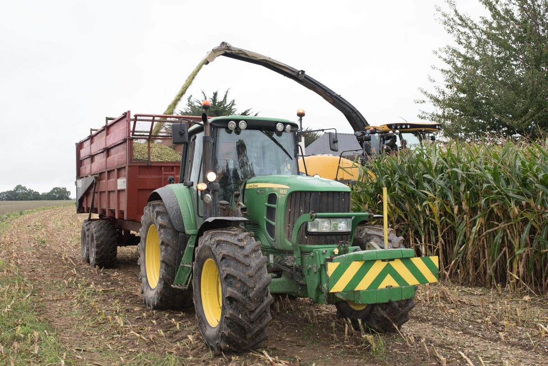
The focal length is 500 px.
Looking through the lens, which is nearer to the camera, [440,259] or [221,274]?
[221,274]

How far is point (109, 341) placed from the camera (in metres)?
4.81

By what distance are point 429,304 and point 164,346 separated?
3181mm

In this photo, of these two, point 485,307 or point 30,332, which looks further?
point 485,307

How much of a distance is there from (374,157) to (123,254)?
601 cm

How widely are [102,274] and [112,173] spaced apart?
1.76 metres

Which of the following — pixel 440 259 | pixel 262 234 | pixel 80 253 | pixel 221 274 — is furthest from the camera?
pixel 80 253

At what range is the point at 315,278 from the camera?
435cm

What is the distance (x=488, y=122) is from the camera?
46.9 ft

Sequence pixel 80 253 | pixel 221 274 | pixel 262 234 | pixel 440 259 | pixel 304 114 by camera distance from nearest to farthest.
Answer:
1. pixel 221 274
2. pixel 262 234
3. pixel 304 114
4. pixel 440 259
5. pixel 80 253

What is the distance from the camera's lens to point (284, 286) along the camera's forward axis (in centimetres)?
467

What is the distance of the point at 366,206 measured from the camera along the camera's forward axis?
26.7 ft

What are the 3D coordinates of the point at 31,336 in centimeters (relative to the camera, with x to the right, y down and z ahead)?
(-229, 145, 469)

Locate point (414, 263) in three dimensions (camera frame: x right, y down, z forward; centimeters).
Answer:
(122, 70, 432)

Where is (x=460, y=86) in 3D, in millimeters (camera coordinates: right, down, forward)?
(5432, -2819, 14461)

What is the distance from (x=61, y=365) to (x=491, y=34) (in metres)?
14.7

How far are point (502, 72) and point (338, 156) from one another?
305 inches

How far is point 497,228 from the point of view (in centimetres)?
657

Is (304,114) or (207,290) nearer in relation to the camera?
(207,290)

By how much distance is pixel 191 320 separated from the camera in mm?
5523

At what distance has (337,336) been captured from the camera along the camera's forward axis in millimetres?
4898

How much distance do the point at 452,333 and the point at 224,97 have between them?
19.5 meters

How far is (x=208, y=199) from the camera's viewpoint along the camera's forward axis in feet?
17.2
